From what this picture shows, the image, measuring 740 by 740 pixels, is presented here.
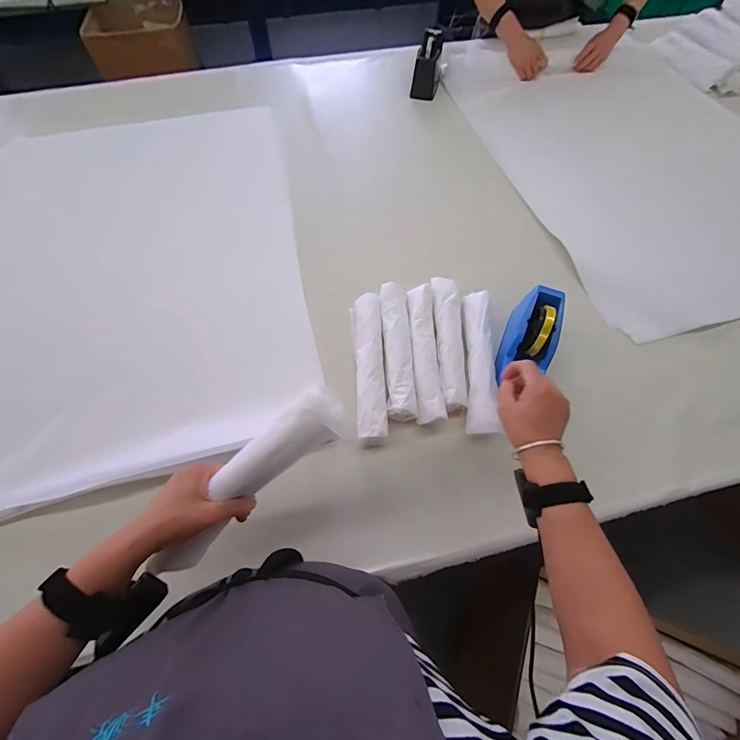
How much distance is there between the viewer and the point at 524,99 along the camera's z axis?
3.572 ft

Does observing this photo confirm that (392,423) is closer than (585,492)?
No

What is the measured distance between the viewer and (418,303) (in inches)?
25.80

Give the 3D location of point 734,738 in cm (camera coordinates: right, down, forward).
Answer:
(92.2, 93.2, 88.2)

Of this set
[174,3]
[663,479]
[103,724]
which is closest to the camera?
[103,724]

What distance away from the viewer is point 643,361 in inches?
26.35

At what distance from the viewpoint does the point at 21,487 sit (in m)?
0.58

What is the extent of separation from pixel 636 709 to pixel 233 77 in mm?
1553

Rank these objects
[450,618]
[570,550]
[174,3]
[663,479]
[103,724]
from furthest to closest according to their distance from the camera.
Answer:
[174,3] → [450,618] → [663,479] → [570,550] → [103,724]

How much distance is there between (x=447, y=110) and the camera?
1019mm

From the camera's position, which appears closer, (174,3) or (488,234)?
(488,234)

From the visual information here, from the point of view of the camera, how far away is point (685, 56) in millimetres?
1103

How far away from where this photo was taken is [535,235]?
0.82 m

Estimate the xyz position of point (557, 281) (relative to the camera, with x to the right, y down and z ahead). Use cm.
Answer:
(41.7, -19.7, 77.6)

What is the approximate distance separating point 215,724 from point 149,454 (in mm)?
583

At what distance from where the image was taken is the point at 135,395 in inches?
26.88

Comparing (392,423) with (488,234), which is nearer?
(392,423)

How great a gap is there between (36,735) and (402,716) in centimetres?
20.4

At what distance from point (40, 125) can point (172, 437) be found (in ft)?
3.37

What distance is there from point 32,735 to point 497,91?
4.845 feet

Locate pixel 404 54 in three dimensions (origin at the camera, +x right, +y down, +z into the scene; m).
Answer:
(0.114, -1.034, 1.145)

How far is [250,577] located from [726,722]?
135.0cm

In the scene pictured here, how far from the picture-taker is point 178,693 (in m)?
0.21
